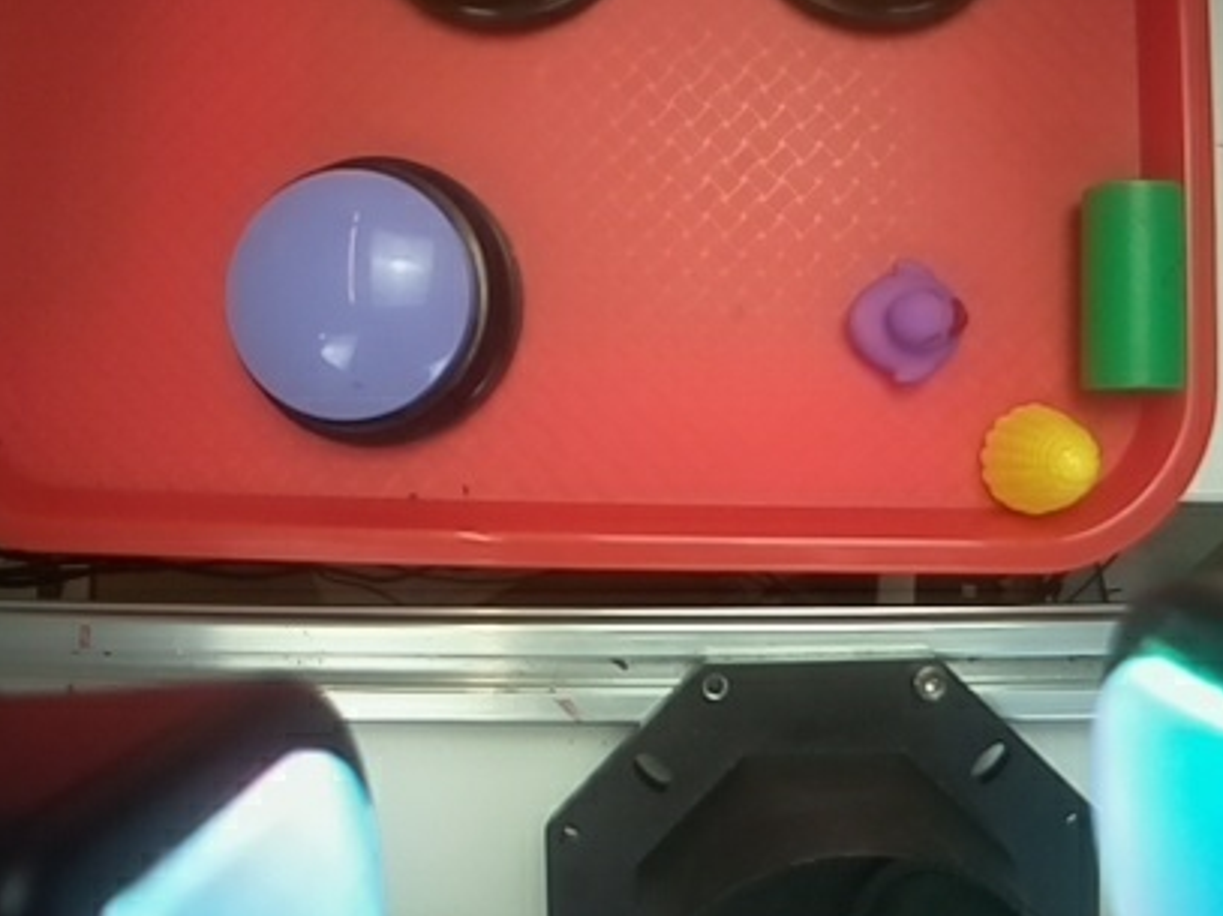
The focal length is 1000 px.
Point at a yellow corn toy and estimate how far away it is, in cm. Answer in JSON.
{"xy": [1041, 458], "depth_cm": 28.8}
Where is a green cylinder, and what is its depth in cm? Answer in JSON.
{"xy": [1134, 286], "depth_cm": 28.5}
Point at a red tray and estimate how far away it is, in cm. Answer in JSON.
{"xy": [100, 464], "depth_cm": 29.9}
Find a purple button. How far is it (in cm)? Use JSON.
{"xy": [362, 298], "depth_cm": 27.4}
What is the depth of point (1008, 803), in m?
0.264
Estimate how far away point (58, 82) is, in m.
0.306
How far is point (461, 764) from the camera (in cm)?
29.0
